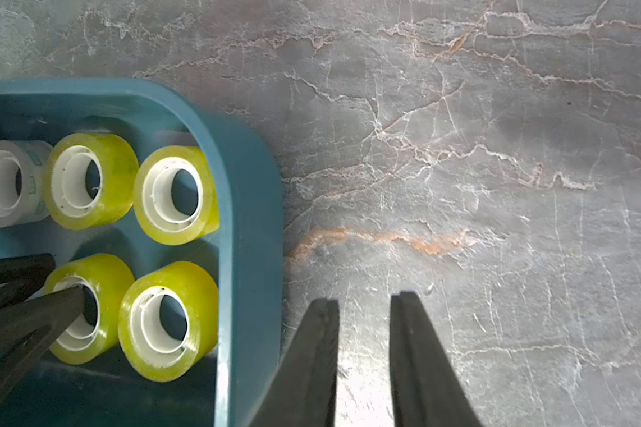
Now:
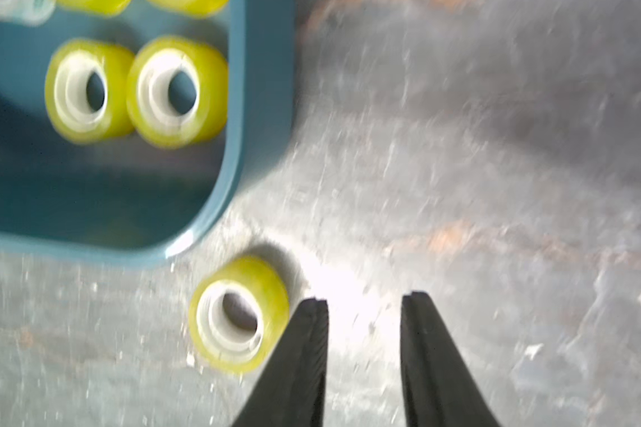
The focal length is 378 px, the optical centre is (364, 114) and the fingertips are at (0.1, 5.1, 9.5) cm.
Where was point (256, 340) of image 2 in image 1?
out of view
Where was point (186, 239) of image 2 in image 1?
out of view
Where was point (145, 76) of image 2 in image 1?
[137, 305]
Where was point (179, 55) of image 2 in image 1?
[172, 289]
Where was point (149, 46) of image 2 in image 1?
[144, 279]
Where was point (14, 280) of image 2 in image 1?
out of view
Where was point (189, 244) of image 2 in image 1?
out of view
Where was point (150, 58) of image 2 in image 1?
[144, 289]
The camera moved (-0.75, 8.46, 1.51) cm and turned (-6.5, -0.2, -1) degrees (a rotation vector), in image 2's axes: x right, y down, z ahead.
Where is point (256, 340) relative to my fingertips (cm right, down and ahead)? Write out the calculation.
Match in image 1: out of view, so can't triangulate
Depth by eye ≈ 18.0 cm
Right of the camera ≈ -5.2 cm
Down from the camera ≈ 10.1 cm
From the fingertips = (right, down, depth) − fingertips = (-5.2, 10.1, 18.0) − (0.1, 5.1, 9.5) = (-5.3, 5.0, 8.5) cm
Would closing now pinch that exact spot? no
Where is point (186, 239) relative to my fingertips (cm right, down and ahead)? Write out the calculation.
Match in image 1: out of view, so can't triangulate
Depth by eye ≈ 12.7 cm
Right of the camera ≈ -6.0 cm
Down from the camera ≈ 3.9 cm
From the fingertips = (right, down, depth) − fingertips = (-6.0, 3.9, 12.7) − (0.1, 5.1, 9.5) = (-6.1, -1.2, 3.2) cm
Would closing now pinch that exact spot? no
